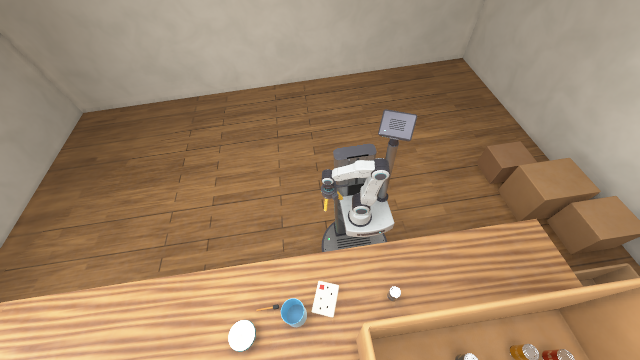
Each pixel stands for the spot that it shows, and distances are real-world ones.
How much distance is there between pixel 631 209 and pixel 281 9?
4.053 m

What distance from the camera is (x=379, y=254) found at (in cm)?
166.2

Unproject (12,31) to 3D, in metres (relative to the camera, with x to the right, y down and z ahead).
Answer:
(-3.622, -1.749, 3.063)

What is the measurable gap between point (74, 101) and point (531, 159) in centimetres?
595.6

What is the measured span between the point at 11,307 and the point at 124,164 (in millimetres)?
2037

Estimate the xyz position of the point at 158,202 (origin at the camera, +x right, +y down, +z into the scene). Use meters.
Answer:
(-1.827, 0.255, 2.942)

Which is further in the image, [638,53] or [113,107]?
[113,107]

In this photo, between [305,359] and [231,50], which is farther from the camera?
[231,50]

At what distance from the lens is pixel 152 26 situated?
3.212m

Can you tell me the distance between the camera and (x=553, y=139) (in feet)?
9.183

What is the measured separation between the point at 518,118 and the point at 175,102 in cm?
477.0

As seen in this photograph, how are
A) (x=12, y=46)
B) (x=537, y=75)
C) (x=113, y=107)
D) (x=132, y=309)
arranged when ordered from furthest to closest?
1. (x=113, y=107)
2. (x=12, y=46)
3. (x=537, y=75)
4. (x=132, y=309)

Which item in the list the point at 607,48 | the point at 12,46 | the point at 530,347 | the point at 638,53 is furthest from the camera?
the point at 12,46

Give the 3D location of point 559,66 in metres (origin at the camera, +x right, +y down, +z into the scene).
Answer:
(2.409, -1.142, 2.616)

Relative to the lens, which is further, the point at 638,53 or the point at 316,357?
the point at 638,53

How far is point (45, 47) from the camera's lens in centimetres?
324.2

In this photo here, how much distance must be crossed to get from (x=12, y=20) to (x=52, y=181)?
1874 millimetres

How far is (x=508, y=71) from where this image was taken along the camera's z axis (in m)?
3.263

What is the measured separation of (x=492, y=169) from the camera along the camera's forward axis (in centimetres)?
267.7

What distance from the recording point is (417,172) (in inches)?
114.85

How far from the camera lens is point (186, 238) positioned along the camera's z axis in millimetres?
2657

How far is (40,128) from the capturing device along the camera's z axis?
3.350 meters

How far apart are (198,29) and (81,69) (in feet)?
5.703
